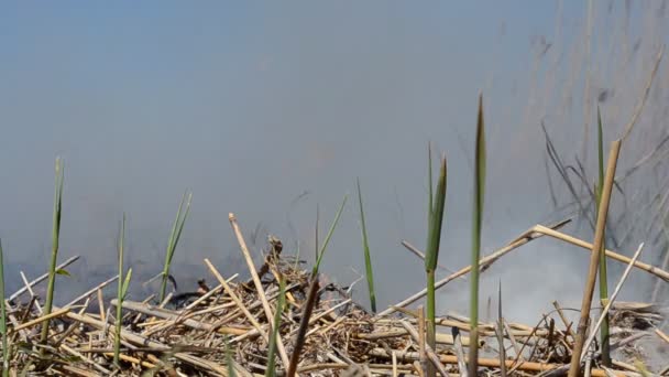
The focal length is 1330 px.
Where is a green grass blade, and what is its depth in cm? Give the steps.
Position in the image: (602, 254)
Edges: (598, 106), (606, 366)
Size in the image = sqrt((606 - 598)**2 + (366 - 106)**2) = 260 px
Actual size ~ 33.6 cm
Depth = focal length * actual size / size in the image = 1330 * 33.6 / 260 = 171.9 cm
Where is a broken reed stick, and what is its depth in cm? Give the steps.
Position in the image: (482, 264)
Edges: (376, 316), (570, 219)
Size in the image = sqrt((570 - 376)**2 + (316 - 219)**2) = 217 px
Actual size ~ 29.2 cm
Depth = focal length * actual size / size in the image = 1330 * 29.2 / 217 = 179.0 cm
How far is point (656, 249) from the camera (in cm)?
228.8
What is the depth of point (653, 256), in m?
2.283
